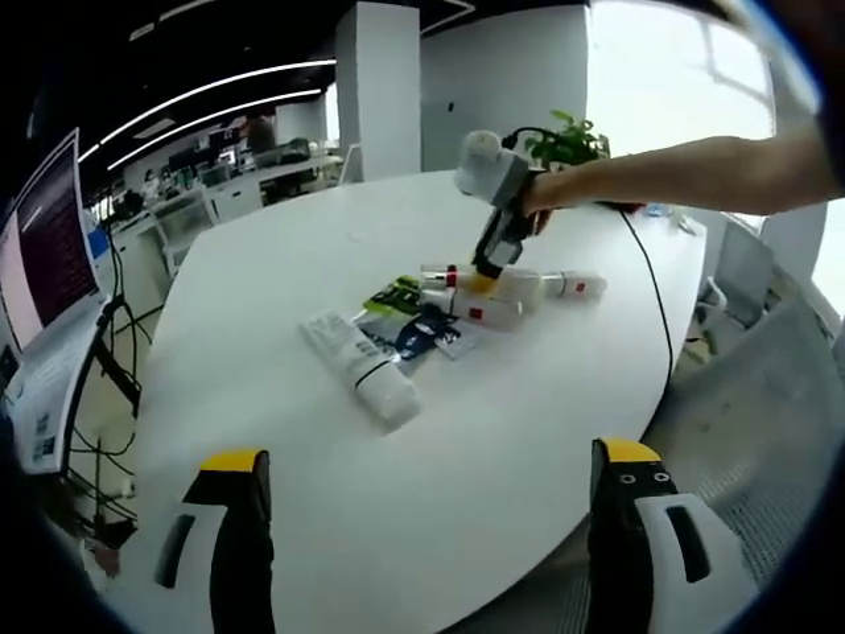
(1) Hey, how wide's the small white bottle @ (341, 344) in cm?
Solution: 4.2
(2) Give me the range from the camera to the small white bottle @ (341, 344). (in cm)
Solution: 27.3
